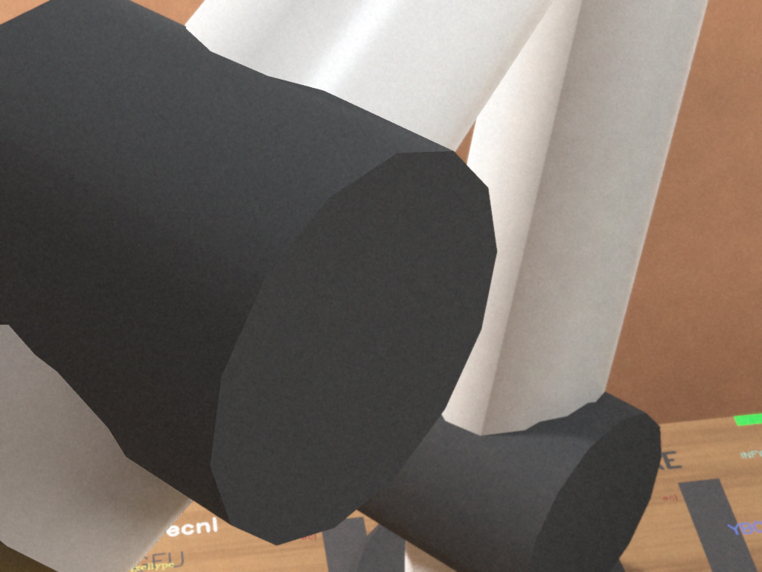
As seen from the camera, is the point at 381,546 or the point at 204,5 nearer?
the point at 204,5

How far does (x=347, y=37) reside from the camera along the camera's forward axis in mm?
423

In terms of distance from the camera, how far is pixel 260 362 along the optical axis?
14.55 inches

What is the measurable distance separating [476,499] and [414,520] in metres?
0.04

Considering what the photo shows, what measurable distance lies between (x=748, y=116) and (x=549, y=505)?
0.56 m

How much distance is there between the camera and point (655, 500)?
0.90m

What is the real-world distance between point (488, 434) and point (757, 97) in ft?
1.78

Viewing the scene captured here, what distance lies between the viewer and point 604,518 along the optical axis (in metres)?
0.74

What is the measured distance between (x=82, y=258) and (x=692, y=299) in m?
0.94

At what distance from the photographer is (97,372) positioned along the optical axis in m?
0.39

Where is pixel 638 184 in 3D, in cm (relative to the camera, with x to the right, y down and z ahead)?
(9.6, -3.8, 67.5)

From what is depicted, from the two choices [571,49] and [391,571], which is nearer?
[571,49]

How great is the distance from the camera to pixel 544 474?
0.70 metres

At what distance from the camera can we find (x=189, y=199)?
1.229ft

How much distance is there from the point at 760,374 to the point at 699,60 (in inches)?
11.30

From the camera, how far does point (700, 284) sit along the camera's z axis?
1.27 m

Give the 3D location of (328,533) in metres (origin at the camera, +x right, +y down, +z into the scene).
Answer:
(-0.025, 0.120, 0.878)

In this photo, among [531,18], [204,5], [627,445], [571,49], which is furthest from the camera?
[627,445]

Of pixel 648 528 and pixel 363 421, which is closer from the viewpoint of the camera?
pixel 363 421

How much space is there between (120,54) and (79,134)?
26mm

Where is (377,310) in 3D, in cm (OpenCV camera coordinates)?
(-0.1, 0.5, 39.7)

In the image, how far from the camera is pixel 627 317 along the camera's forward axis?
128.5 centimetres

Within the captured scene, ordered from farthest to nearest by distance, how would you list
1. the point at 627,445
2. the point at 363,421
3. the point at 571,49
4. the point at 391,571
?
the point at 391,571 > the point at 627,445 > the point at 571,49 > the point at 363,421
